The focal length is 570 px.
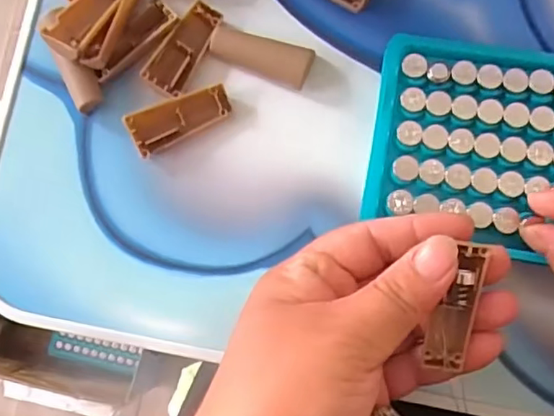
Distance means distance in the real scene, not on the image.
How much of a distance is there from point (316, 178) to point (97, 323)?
12.5 cm

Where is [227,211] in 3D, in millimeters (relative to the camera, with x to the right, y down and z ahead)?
(-24, 2, 273)

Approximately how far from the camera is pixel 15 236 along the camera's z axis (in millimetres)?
281

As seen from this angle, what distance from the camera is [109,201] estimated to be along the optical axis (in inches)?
10.99

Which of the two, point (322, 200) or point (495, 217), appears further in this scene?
point (322, 200)

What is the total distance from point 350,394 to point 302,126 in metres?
0.14

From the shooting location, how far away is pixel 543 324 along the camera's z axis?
246 millimetres

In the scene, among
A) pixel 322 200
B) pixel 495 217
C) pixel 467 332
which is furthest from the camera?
pixel 322 200

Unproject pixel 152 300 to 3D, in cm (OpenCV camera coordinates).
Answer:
(-5.9, 4.4, 27.2)

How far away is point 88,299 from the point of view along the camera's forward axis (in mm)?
274

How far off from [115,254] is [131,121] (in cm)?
6.4

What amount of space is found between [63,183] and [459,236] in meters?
0.19

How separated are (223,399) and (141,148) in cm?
13.1

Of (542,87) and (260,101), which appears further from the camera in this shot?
(260,101)

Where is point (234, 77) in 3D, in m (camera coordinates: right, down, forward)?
(-0.022, -0.065, 0.286)

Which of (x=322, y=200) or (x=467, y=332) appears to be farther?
(x=322, y=200)

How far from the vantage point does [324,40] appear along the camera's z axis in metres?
0.28

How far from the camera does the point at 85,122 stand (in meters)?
0.29

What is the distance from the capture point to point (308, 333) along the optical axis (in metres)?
0.19

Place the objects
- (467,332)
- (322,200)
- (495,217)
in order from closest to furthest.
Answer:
(467,332), (495,217), (322,200)

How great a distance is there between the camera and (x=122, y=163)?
0.925 feet

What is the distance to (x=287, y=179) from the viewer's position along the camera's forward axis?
27.3 centimetres

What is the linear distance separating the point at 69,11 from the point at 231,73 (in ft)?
0.27
